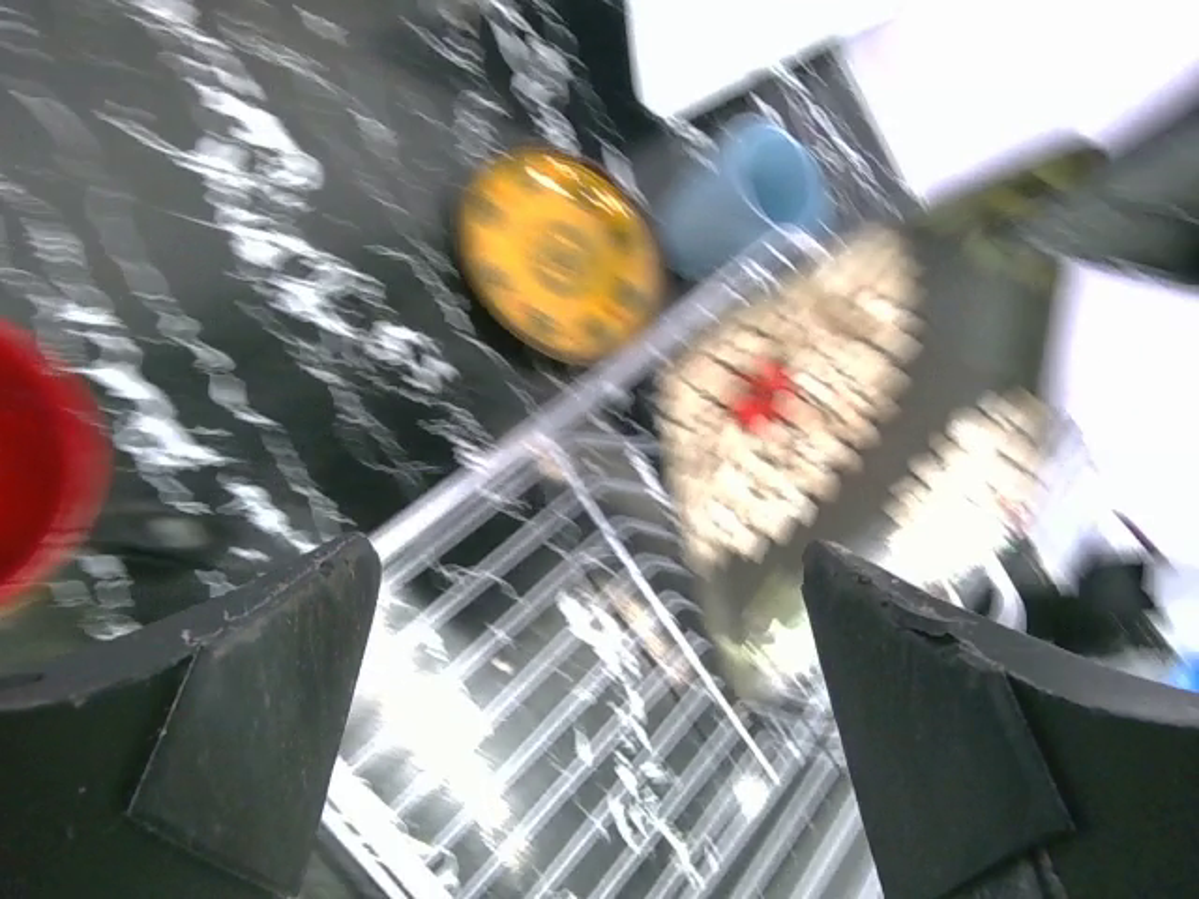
Question: Would the light blue cup at pixel 718,233 need a longer hook than the red mug at pixel 57,454 to pull it in to the camera?
Answer: yes

Question: From the camera's view, a person staring at the light blue cup at pixel 718,233 hears 'look at the red mug at pixel 57,454'. Which way do they turn, right or left?
Answer: left

Question: If two balls were rolled at equal speed straight from the camera, one to the light blue cup at pixel 718,233 and one to the red mug at pixel 57,454, which object would be hit later, the light blue cup at pixel 718,233 or the red mug at pixel 57,454?
Answer: the light blue cup

Question: Asked which side of the light blue cup at pixel 718,233 the red mug at pixel 57,454 is on, which answer would be the truth, left or right?
Answer: left

Question: Reading the picture upward from its lower edge, which comes last, the red mug at pixel 57,454 or the light blue cup at pixel 718,233?
Answer: the light blue cup

